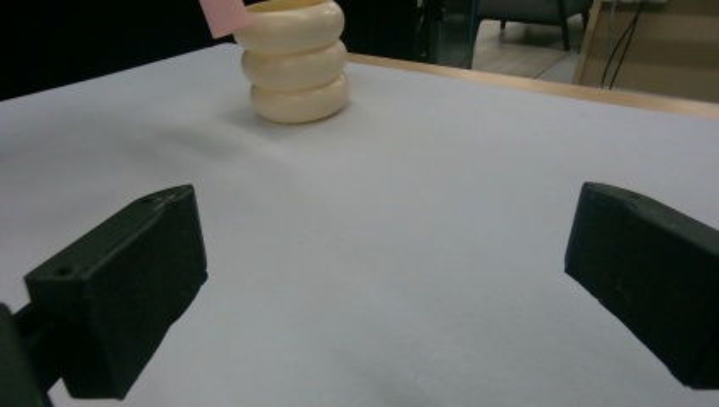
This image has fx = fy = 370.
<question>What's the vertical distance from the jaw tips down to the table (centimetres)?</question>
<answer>7 cm</answer>
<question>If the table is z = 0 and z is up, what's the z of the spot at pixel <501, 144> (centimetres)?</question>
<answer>0 cm</answer>
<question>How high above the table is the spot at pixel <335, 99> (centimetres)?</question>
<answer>2 cm</answer>
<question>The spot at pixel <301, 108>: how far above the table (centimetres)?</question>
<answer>2 cm</answer>
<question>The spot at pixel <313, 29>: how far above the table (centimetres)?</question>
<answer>8 cm</answer>
